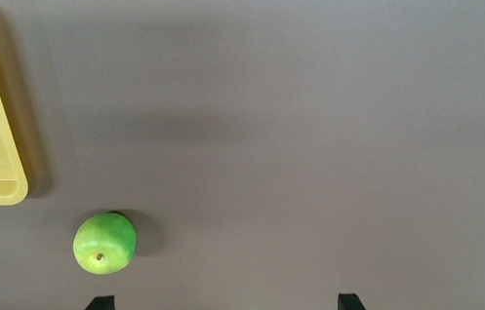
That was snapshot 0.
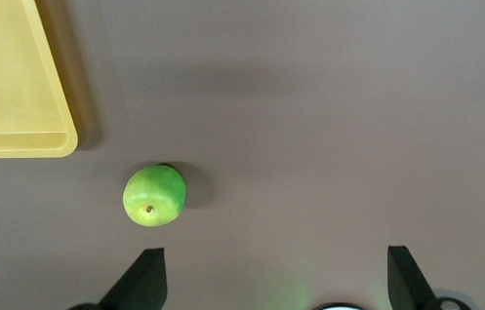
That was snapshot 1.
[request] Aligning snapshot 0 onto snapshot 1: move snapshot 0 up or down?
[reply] up
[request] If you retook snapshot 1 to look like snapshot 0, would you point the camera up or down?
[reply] up
